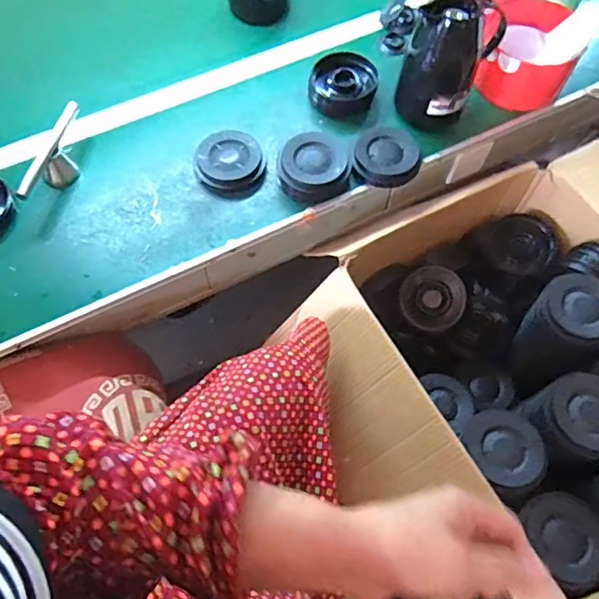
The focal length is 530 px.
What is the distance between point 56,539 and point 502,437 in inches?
26.61

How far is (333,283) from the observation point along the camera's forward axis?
87.9 cm

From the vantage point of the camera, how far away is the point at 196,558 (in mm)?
296

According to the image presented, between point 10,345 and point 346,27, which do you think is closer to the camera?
point 10,345

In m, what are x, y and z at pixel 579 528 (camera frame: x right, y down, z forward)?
(0.390, 0.319, 0.736)

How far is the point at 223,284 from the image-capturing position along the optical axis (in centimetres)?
100.2

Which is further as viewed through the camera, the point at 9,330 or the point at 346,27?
the point at 346,27

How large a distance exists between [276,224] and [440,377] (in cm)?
42.7

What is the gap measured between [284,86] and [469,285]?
52.8 centimetres

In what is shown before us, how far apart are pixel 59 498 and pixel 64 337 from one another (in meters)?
0.582

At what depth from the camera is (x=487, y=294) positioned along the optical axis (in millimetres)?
1015

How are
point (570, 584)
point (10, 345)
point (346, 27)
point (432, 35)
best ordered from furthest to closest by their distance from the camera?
point (346, 27), point (432, 35), point (10, 345), point (570, 584)

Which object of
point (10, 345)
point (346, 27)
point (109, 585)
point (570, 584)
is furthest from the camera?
point (346, 27)

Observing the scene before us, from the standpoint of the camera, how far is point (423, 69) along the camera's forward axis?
89.5 centimetres

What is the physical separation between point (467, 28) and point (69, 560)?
35.04 inches

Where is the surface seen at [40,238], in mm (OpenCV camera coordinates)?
(-420, -99, 851)

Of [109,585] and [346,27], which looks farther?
[346,27]

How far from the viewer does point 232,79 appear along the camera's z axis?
105.3 cm

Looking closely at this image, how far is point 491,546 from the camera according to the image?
0.333m

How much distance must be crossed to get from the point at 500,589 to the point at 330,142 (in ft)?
2.497

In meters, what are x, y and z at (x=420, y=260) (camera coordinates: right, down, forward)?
(0.233, -0.076, 1.022)

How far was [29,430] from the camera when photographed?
0.302m

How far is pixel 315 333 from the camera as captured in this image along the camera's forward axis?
2.549ft
